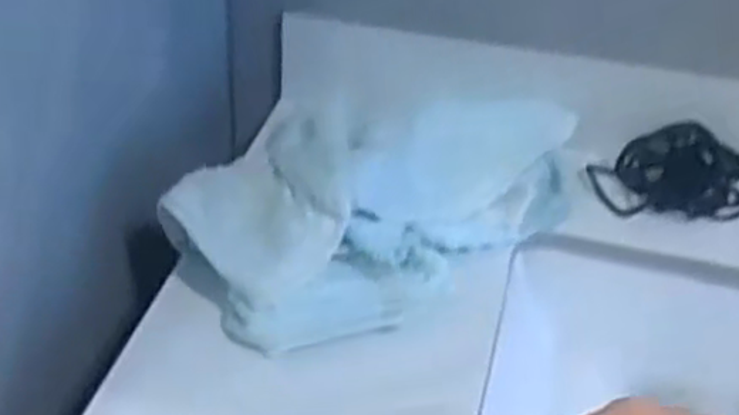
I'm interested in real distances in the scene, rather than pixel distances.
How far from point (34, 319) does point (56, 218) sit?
0.05m

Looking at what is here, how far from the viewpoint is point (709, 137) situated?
0.61 meters

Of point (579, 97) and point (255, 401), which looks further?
point (579, 97)

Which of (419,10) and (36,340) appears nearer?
(36,340)

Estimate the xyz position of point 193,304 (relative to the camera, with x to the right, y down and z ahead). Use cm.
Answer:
(-9.2, 5.1, 49.7)

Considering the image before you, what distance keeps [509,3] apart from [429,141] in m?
0.12

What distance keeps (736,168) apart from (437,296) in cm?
22.9

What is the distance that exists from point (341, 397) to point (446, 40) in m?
0.28

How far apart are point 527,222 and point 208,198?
0.19 m

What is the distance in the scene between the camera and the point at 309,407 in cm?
44.9

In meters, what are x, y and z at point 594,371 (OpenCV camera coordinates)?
(0.138, 0.101, 0.601)

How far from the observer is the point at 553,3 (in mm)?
621

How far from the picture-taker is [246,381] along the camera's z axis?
0.46 metres

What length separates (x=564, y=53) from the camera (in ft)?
2.05

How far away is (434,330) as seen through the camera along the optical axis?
48.7 cm

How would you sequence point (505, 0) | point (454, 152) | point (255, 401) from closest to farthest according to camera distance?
point (255, 401) < point (454, 152) < point (505, 0)

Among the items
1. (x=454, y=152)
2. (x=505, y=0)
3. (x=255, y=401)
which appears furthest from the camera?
(x=505, y=0)

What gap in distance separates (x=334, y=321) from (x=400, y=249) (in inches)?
2.21

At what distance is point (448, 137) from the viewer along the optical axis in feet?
1.88

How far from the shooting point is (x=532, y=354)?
602 millimetres

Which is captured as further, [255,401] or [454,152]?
[454,152]

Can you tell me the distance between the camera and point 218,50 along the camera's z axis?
25.70 inches

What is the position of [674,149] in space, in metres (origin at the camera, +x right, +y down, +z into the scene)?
(0.189, -0.036, 0.617)
